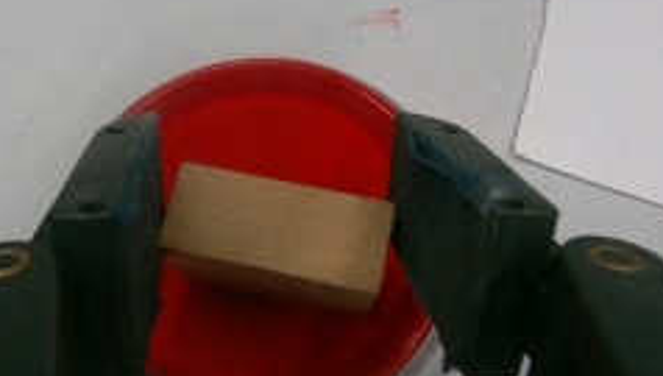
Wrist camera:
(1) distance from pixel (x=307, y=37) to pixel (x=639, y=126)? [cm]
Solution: 7.8 cm
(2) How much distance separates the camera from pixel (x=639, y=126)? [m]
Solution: 0.146 m
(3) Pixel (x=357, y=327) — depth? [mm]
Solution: 113 mm
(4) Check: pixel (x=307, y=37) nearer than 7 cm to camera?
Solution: No
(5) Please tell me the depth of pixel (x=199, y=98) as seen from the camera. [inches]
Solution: 5.0 in
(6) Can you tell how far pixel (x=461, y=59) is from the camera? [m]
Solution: 0.150 m
